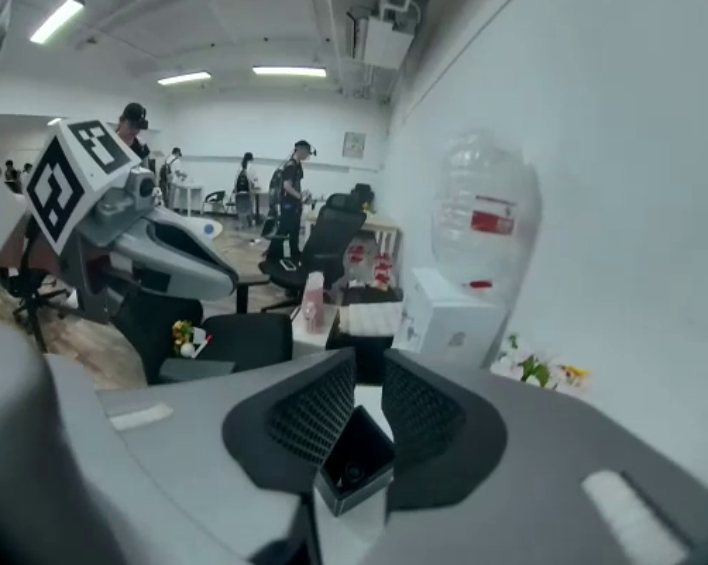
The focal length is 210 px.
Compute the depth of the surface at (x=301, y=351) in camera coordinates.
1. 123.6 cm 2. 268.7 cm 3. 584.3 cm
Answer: 1.
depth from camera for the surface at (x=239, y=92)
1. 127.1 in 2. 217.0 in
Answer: 1.
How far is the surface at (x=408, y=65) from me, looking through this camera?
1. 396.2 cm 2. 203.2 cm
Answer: 2.
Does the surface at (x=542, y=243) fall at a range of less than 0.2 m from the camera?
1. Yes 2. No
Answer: 2.
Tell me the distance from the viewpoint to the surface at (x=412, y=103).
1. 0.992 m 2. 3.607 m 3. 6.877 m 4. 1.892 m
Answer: 4.
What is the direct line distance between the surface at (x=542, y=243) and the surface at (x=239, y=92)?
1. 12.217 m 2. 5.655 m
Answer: 2.
